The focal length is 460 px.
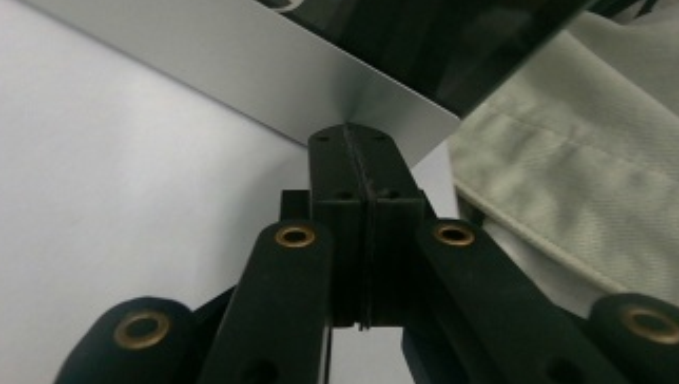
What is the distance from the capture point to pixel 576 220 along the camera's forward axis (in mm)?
152

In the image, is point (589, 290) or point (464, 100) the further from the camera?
point (589, 290)

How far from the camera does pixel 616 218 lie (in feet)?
0.483

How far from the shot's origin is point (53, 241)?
0.276 feet

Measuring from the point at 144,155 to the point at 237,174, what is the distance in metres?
0.020

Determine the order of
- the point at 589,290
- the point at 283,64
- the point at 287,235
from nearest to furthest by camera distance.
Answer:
the point at 287,235 < the point at 283,64 < the point at 589,290

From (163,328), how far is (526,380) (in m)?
0.043

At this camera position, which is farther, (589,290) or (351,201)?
(589,290)

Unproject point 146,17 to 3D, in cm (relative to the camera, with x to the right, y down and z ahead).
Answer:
(-4.0, -3.6, 9.1)

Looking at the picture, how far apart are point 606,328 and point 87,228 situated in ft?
0.289

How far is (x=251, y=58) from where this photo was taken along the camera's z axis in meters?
0.094

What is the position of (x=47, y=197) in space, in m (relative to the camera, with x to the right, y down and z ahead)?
(-0.057, 0.001, 0.086)

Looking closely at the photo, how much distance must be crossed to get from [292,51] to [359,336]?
63 mm

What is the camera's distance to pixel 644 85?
0.177 meters

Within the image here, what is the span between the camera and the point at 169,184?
0.096 metres

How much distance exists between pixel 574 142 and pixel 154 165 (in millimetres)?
139

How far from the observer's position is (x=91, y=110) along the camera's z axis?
0.307 ft

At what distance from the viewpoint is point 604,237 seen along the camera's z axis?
0.148m

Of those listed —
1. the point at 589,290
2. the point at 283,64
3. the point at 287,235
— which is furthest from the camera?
the point at 589,290

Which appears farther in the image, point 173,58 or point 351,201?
point 173,58

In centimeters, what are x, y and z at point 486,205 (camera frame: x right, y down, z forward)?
(5.0, 0.5, 15.9)

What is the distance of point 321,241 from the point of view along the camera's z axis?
70mm

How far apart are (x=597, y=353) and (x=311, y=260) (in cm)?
3.7
